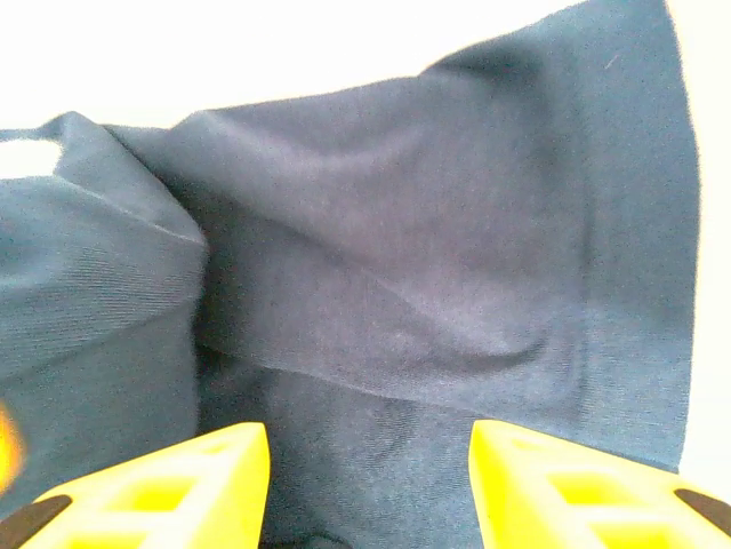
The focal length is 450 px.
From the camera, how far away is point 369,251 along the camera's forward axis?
155mm

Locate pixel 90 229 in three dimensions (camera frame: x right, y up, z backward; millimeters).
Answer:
(-65, 11, -107)

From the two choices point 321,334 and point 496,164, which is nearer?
point 496,164

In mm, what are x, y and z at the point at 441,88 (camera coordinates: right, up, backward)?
(25, 57, -137)

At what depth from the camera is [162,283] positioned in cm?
12.1

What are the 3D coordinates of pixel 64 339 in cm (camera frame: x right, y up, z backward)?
(-6.4, -1.4, -9.7)

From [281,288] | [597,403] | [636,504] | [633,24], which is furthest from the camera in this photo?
[281,288]

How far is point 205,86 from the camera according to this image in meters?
0.167

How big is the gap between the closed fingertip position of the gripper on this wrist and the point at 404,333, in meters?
0.066

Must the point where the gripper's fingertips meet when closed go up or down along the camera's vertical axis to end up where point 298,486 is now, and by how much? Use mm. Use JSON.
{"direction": "down", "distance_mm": 49}

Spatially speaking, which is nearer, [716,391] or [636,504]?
[636,504]

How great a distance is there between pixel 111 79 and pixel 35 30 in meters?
0.046

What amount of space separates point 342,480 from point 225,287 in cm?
8.8

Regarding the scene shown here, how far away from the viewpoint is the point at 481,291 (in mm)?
144

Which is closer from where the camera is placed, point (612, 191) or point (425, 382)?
point (612, 191)

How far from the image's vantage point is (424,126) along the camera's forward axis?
5.54 inches

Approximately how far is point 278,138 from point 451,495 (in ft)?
0.464

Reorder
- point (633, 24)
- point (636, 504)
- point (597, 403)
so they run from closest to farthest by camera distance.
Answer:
point (636, 504) < point (633, 24) < point (597, 403)

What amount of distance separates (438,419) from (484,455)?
76 mm

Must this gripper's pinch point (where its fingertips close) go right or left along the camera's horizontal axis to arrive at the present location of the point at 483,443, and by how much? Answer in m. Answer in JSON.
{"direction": "right", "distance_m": 0.022}

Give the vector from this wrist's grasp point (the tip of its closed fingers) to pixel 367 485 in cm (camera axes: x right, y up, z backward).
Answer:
(0.1, -4.6, -8.1)

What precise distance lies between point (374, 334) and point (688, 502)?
0.355 feet

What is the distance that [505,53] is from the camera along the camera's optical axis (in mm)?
128

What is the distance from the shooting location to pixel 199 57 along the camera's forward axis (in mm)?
166

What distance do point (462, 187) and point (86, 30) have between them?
0.548 ft

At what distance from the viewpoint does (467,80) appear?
0.134 metres

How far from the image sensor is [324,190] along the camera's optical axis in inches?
6.13
